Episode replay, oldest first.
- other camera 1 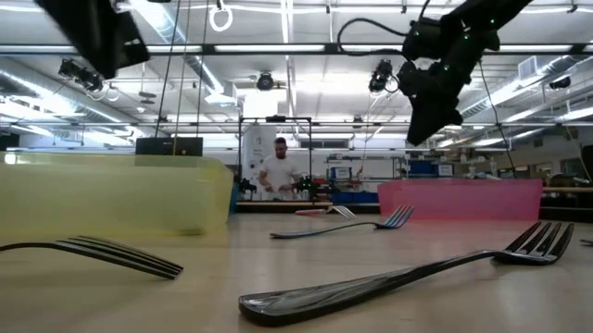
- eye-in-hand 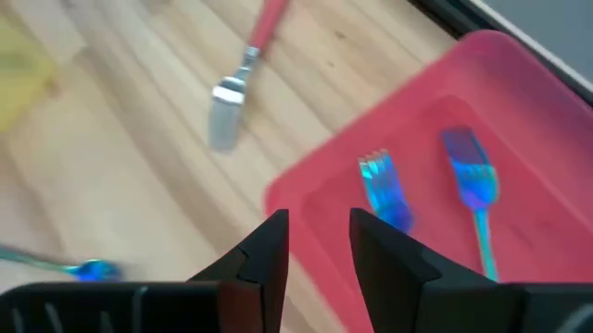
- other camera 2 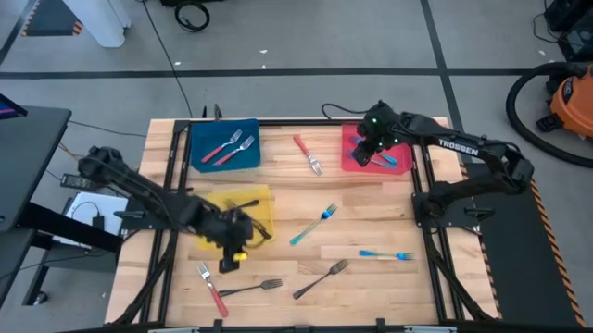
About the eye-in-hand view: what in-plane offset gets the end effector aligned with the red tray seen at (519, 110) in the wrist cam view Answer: right 0.147 metres, up 0.020 metres
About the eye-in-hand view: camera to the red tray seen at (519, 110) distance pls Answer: around 0.209 metres
